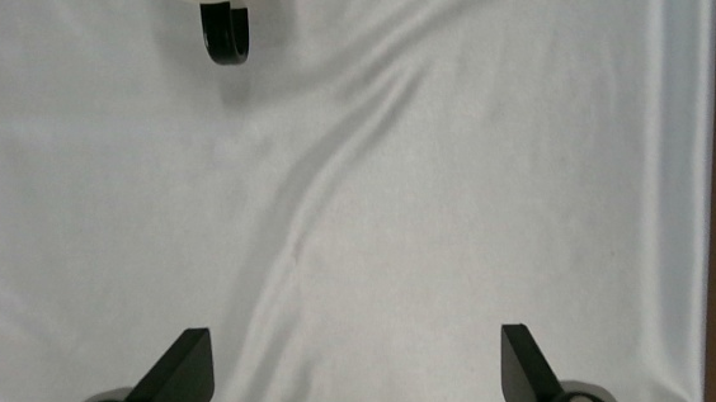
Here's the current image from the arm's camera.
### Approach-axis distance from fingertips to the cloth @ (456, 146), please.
Roughly 20.8 cm.

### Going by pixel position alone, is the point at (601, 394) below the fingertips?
Yes.

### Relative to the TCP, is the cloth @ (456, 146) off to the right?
Yes.

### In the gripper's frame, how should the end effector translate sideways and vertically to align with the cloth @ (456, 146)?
Right by 6.2 cm; up by 4.2 cm.

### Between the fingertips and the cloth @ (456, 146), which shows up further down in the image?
The fingertips.

